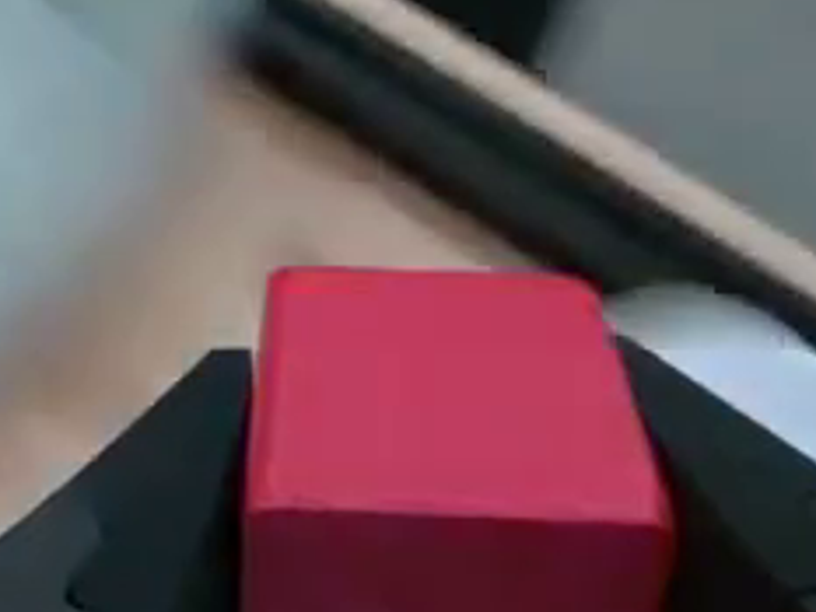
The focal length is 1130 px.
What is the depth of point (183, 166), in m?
0.27
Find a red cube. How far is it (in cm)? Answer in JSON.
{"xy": [457, 508], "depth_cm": 7.4}
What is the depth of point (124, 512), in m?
0.07
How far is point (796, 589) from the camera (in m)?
0.06
